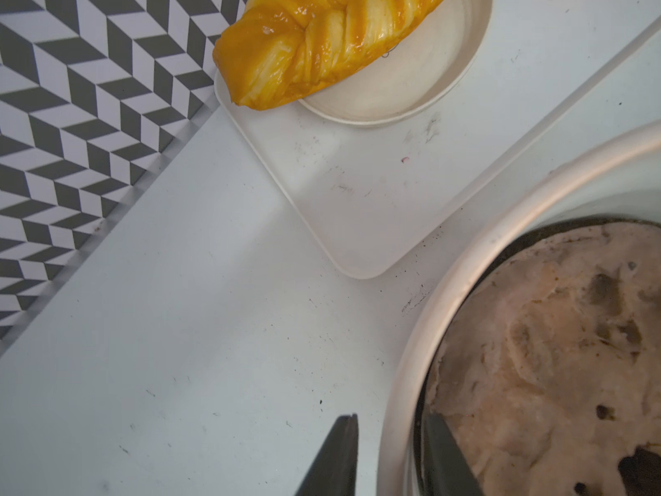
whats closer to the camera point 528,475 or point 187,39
Point 528,475 is closer to the camera.

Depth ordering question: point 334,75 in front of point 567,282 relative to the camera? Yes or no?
No

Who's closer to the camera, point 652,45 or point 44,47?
Looks like point 652,45.

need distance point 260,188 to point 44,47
Estimated: 17.5 centimeters.

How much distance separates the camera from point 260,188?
Approximately 28.2 centimeters.

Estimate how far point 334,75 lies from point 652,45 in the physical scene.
Straight line: 24.9 centimeters.

